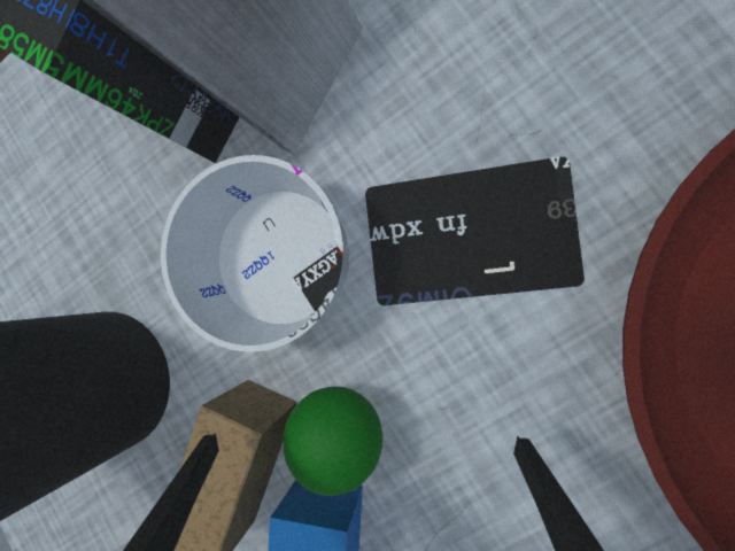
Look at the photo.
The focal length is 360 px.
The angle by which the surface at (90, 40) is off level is 90°.
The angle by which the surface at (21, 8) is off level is 0°.
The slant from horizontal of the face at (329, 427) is 36°.
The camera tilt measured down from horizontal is 80°.
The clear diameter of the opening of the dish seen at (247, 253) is 7.1 cm.
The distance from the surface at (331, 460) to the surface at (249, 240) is 10.2 cm.
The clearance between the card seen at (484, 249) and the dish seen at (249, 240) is 1.0 cm.
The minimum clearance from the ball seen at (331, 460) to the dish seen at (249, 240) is 2.4 cm.
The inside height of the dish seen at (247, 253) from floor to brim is 2.9 cm.
